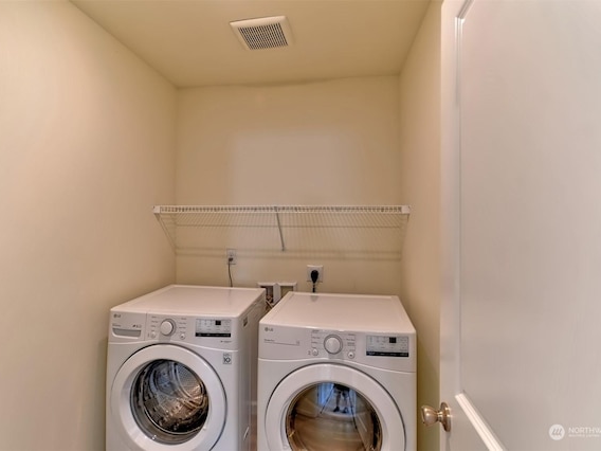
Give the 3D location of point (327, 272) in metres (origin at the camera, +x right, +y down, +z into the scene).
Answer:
(0.18, 0.32, 2.14)

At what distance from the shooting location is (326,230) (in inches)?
84.4

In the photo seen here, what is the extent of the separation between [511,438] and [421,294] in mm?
1026

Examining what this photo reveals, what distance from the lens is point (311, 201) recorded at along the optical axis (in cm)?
215

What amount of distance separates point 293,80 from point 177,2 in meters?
0.93

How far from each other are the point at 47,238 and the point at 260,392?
3.58 feet

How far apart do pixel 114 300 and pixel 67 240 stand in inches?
17.0

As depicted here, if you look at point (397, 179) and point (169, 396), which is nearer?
point (169, 396)

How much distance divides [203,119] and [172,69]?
367 mm

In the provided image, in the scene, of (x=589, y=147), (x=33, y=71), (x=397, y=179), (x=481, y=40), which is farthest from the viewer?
(x=397, y=179)

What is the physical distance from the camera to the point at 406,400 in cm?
124

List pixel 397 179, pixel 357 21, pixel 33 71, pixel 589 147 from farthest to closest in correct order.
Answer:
pixel 397 179 → pixel 357 21 → pixel 33 71 → pixel 589 147

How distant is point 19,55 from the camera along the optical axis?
114cm

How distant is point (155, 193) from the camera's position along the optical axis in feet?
6.65

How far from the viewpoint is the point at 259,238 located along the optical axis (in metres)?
2.20

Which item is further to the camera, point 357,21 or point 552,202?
point 357,21

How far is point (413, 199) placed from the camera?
173cm

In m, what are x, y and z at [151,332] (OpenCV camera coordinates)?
(-0.68, 0.49, 1.43)

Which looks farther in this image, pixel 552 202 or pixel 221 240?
pixel 221 240

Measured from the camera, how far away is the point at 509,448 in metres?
0.54

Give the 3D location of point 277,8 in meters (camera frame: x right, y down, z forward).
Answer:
(-0.11, -0.99, 1.45)

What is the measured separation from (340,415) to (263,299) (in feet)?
2.51

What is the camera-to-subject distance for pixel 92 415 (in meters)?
1.49
